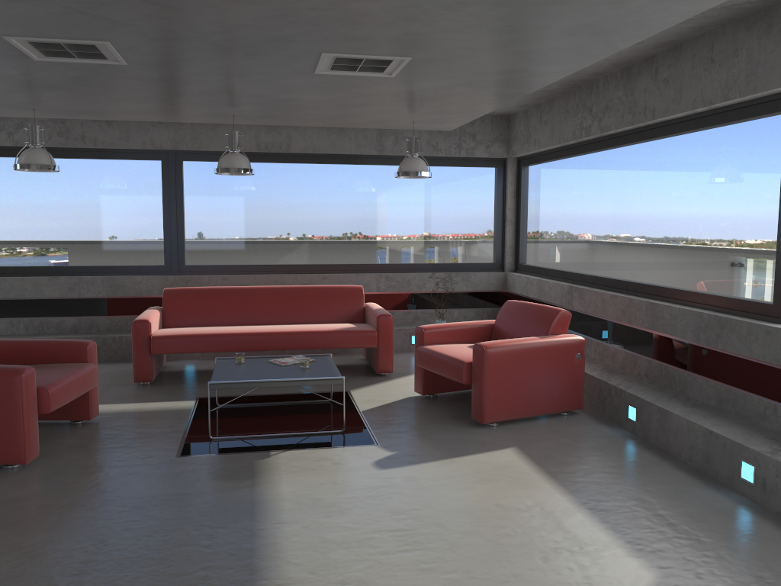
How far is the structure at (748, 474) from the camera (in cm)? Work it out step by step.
Edges: (742, 460), (752, 484)
Real span: about 15.1 cm
Span in pixels = sqrt((752 - 742)^2 + (484 - 460)^2) = 26 px
Focal length: about 680 px
Depth = focal length * real span / span in pixels = 680 * 15.1 / 26 = 394.9 cm
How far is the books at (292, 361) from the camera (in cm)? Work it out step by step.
Edges: (269, 362), (313, 358)
Real span: about 37.3 cm
Span in pixels = sqrt((313 - 269)^2 + (362 - 358)^2) = 44 px
Depth = focal length * real span / span in pixels = 680 * 37.3 / 44 = 576.5 cm
